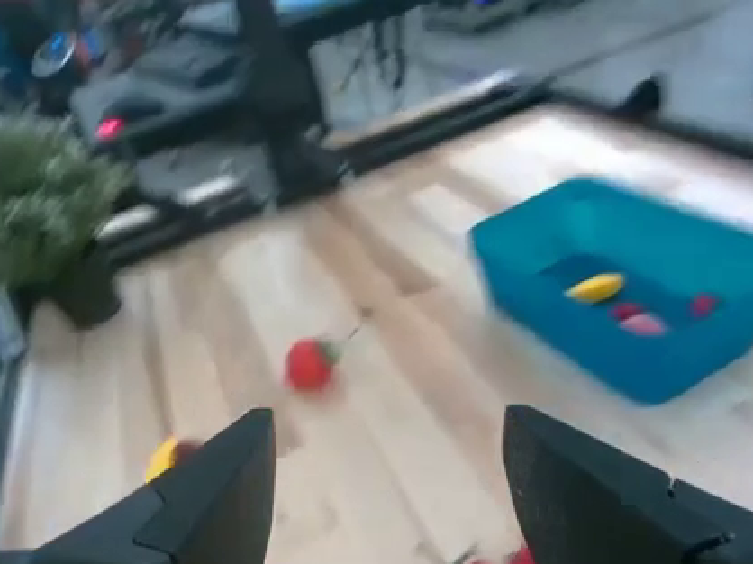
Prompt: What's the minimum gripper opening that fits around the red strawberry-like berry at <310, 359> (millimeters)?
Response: 38mm

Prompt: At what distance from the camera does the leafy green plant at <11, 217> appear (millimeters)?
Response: 494mm

